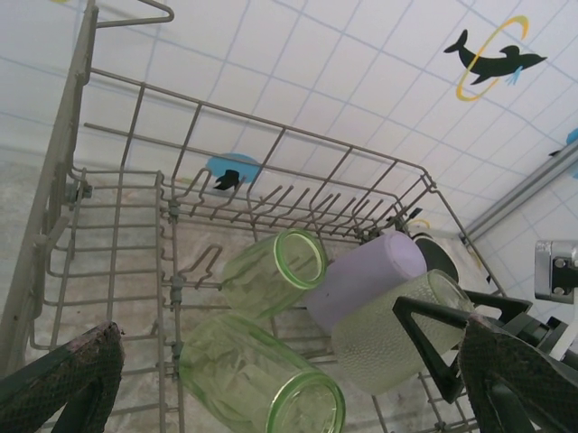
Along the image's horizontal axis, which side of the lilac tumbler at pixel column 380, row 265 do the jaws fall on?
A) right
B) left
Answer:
B
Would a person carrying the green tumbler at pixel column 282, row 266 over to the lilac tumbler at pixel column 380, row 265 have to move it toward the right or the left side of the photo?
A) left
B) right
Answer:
B
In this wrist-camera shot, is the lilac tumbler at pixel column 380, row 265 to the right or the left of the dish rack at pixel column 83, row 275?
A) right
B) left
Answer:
A
